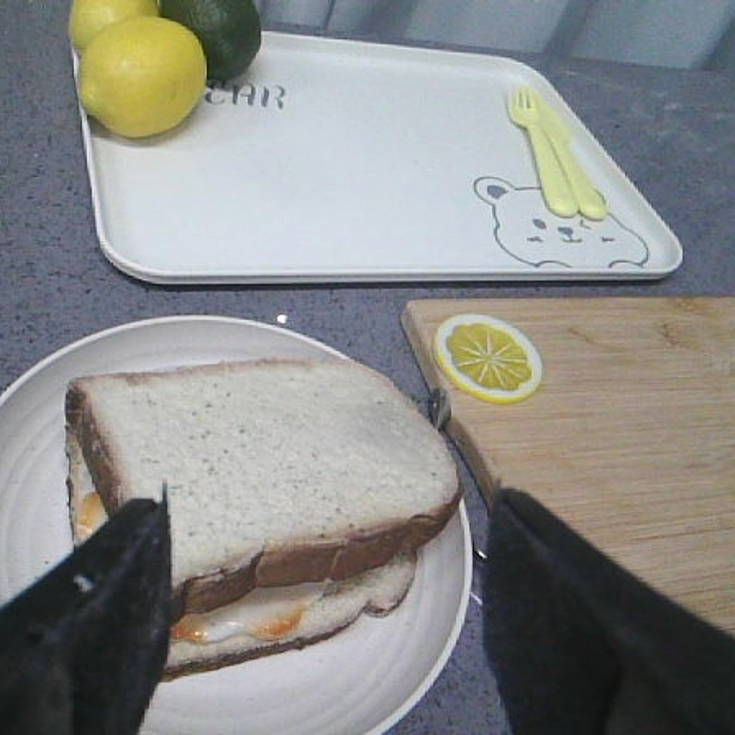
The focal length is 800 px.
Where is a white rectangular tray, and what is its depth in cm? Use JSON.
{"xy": [350, 159], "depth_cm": 54.0}
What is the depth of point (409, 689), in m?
0.281
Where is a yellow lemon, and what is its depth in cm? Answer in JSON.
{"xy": [84, 31], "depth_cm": 50.2}
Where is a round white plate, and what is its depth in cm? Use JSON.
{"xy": [269, 717], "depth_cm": 28.0}
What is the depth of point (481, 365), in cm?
40.7
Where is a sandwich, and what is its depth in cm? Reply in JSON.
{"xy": [307, 479], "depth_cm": 29.5}
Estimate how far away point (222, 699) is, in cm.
28.2
